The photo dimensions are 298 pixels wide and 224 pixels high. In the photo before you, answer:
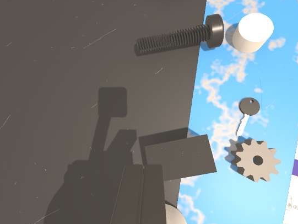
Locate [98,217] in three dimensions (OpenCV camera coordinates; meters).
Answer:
(-0.059, 0.124, 0.213)

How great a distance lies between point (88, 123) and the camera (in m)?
0.235

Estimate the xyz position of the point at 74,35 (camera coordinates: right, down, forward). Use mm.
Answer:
(-115, -119, 264)

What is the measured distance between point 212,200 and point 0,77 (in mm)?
347

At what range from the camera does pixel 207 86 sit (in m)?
0.215

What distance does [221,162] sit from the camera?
19.9 centimetres

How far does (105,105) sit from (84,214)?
0.134 meters

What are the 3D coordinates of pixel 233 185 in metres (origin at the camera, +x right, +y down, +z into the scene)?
(0.093, 0.080, 0.193)

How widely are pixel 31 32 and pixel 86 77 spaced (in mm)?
133

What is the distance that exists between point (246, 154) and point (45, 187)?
0.802 ft

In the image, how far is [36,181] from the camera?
23.4cm

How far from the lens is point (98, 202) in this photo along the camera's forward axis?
0.216 m

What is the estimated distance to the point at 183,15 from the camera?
0.238m

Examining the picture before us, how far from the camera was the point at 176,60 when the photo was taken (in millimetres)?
229

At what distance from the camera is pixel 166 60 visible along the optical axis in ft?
0.758

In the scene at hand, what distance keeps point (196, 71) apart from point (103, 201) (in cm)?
19.8

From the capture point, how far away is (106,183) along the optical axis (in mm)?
218
